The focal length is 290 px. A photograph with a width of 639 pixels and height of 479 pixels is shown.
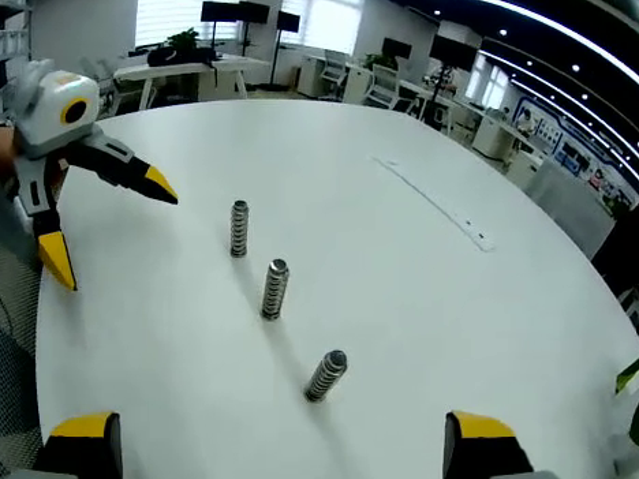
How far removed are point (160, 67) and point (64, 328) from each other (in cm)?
211.1

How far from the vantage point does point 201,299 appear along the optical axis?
9.08 inches

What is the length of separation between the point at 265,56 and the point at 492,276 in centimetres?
484.9

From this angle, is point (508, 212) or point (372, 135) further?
point (372, 135)

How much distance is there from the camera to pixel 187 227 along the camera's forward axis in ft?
0.974

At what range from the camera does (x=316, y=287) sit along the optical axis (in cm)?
27.2

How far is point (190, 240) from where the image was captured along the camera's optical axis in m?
0.282

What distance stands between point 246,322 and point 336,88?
4.333 metres

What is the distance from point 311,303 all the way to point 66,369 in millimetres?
225

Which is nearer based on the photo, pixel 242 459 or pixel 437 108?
pixel 242 459

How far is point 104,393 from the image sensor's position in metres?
0.142

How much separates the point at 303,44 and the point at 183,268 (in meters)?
5.131

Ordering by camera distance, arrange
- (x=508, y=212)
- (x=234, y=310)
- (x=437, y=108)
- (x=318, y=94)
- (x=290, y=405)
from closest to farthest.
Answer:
(x=290, y=405)
(x=234, y=310)
(x=508, y=212)
(x=437, y=108)
(x=318, y=94)

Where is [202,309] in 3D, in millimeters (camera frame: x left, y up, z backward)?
(98, -57, -223)

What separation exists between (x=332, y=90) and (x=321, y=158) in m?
4.242

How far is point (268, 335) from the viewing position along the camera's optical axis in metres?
0.220

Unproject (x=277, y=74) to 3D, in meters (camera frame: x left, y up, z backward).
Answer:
(0.601, 2.818, -4.264)

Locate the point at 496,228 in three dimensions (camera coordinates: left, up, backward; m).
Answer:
(-0.350, 0.034, -0.495)

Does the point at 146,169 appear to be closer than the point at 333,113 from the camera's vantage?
Yes

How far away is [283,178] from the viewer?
1.390 ft

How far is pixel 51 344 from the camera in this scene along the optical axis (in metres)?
0.151

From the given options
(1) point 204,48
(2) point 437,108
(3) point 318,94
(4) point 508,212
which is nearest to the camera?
(4) point 508,212

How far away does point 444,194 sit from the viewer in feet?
1.750
